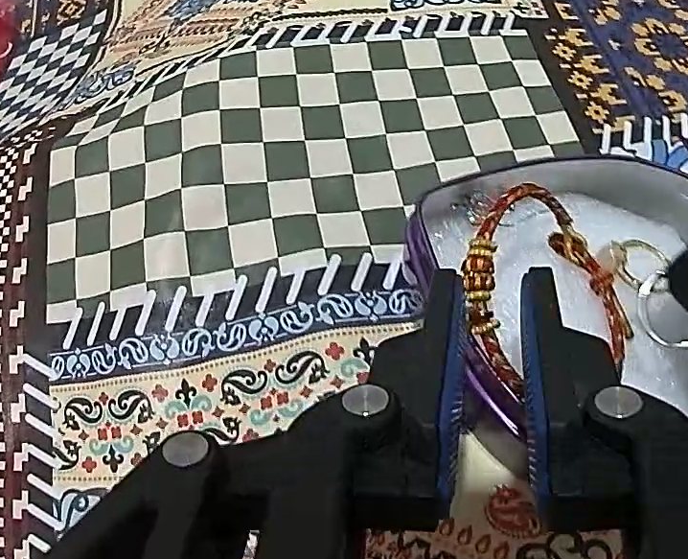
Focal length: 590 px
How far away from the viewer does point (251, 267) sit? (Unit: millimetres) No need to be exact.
184
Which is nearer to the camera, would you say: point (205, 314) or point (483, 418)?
point (483, 418)
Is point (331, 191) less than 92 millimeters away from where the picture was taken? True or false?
False
